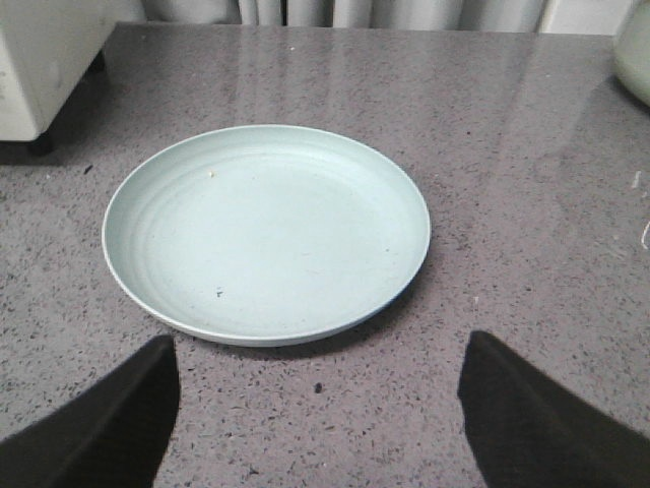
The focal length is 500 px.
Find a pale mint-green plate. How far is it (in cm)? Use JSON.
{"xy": [254, 234], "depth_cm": 33.5}
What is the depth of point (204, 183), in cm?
36.9
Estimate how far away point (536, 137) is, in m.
0.457
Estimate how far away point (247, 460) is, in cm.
22.9
